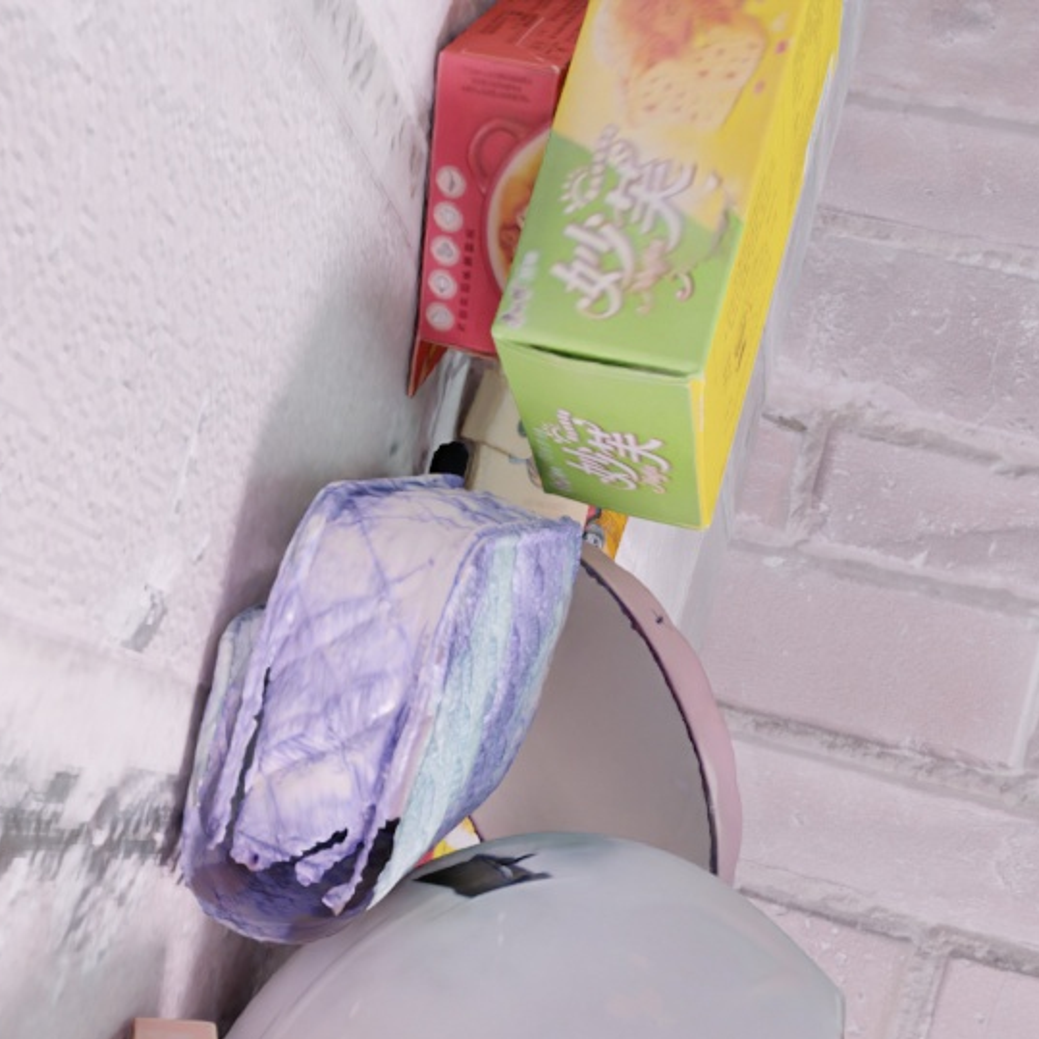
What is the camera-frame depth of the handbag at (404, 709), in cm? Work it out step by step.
Opposite edges: (446, 474), (274, 943)
Physical size across the view ≈ 16.5 cm
Size in the image = √((446 − 274)² + (943 − 474)²) = 500 px
Focal length ≈ 1770 px
Distance = focal length × physical size ÷ size in the image = 1770 × 16.5 ÷ 500 = 58.4 cm
